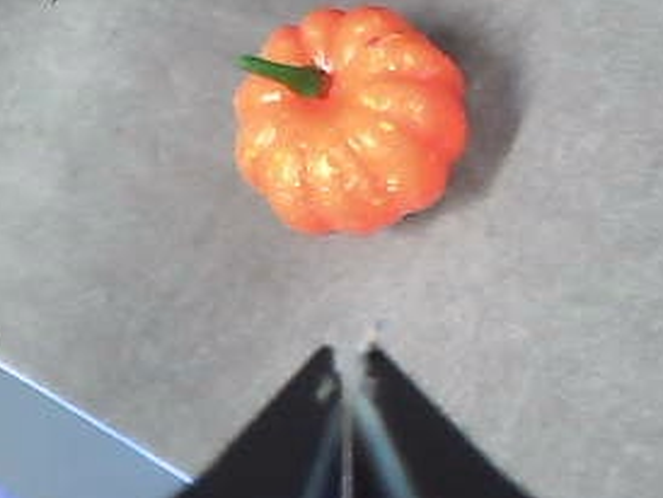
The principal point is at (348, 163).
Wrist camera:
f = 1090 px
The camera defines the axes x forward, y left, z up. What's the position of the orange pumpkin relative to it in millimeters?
363, -2, 13
